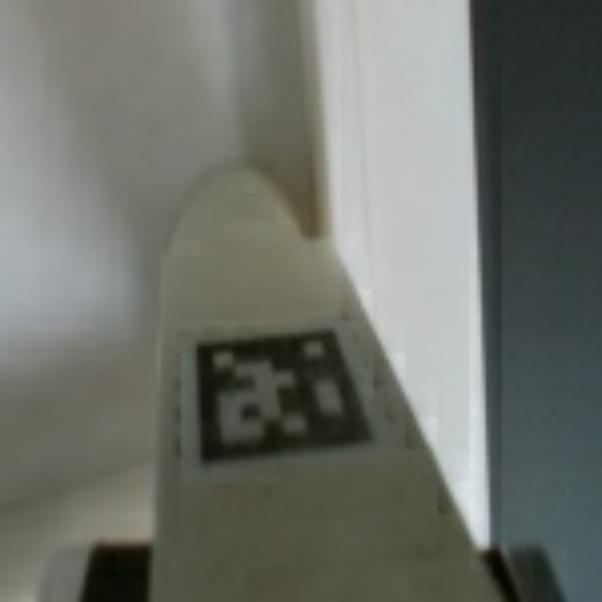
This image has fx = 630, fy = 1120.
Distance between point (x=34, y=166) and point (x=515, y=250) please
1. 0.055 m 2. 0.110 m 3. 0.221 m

2.

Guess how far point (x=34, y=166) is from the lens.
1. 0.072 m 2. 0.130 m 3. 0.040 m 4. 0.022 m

2.

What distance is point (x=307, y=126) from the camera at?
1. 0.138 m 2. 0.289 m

1.

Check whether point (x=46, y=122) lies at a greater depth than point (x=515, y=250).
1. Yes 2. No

2.

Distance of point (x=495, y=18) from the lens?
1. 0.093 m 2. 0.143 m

2.

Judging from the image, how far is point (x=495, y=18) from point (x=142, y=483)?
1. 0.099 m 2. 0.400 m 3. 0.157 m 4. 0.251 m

1.

